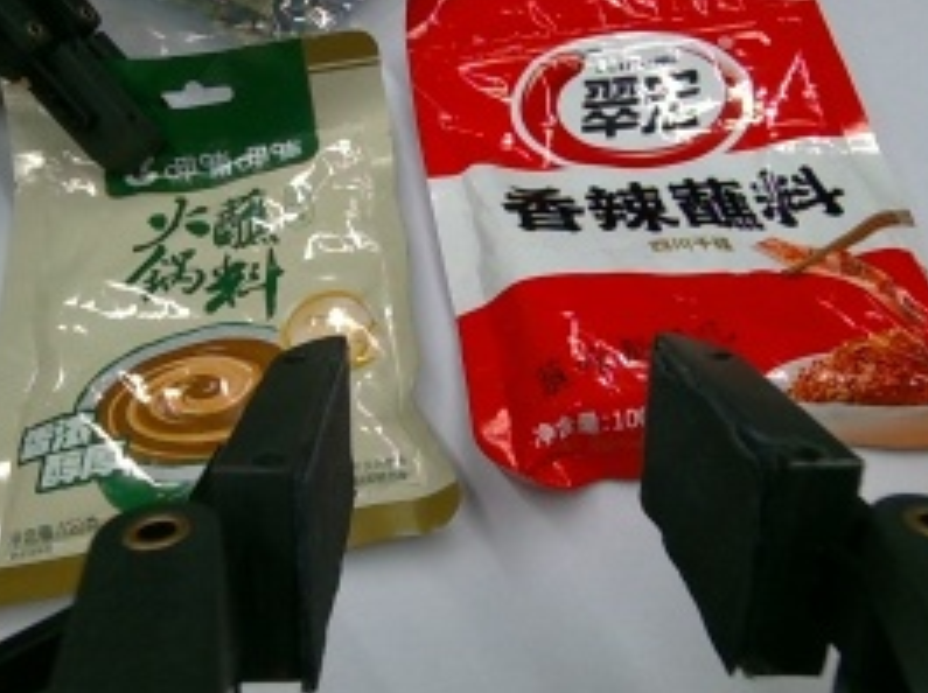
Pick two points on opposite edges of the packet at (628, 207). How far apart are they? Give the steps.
Actual size ≈ 15.1 cm
Endpoints: (438, 229), (891, 178)
Size in the image = √((891 − 438)² + (229 − 178)²) = 456 px
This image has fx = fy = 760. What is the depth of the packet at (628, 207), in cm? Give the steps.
Distance from the camera = focal length × actual size ÷ size in the image = 760 × 15.1 ÷ 456 = 25.2 cm
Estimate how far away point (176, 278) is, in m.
0.233
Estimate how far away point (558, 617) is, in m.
0.182
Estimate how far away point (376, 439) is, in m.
0.203
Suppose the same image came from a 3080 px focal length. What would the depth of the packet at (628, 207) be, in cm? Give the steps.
Distance from the camera = focal length × actual size ÷ size in the image = 3080 × 15.1 ÷ 456 = 102.0 cm
